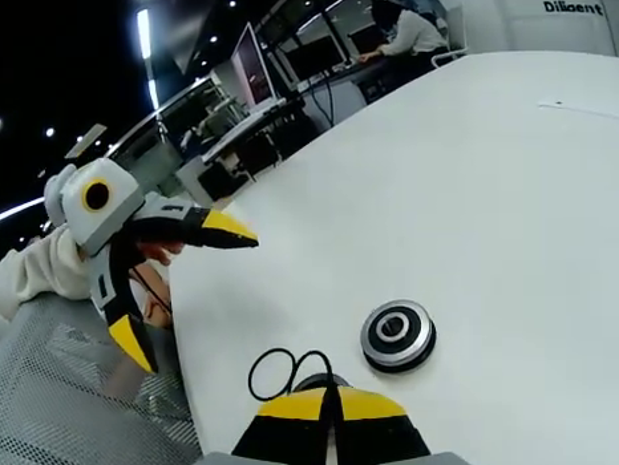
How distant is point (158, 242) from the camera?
0.823 feet

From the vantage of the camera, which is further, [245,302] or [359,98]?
[359,98]

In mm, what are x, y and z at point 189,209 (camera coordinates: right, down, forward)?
(-102, -21, 225)

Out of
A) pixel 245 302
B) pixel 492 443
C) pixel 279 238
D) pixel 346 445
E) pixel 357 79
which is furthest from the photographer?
pixel 357 79

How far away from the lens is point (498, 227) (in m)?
0.175

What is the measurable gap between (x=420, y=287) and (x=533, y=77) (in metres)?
0.555

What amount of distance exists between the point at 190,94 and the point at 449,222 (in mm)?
4754

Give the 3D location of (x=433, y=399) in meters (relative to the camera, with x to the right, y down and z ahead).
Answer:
(0.063, 0.084, 0.115)

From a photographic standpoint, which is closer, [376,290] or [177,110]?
[376,290]

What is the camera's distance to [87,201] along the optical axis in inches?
6.97

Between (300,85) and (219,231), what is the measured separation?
272.2 centimetres

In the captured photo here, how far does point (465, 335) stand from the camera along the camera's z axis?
132 millimetres

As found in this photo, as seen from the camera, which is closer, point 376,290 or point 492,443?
point 492,443

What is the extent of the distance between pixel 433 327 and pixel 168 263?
27.3 centimetres

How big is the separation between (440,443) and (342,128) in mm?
615

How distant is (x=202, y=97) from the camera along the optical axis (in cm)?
376.9

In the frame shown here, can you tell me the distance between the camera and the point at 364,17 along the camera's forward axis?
2.850 meters

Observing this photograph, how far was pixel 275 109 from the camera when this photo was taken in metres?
0.674

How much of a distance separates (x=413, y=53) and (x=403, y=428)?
2282 millimetres

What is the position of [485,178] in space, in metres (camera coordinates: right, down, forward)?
(0.163, -0.054, 0.224)

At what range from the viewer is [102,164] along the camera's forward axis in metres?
0.184

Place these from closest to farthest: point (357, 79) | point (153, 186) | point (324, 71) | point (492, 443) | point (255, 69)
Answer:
point (492, 443) < point (255, 69) < point (357, 79) < point (324, 71) < point (153, 186)

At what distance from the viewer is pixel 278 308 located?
23.6cm
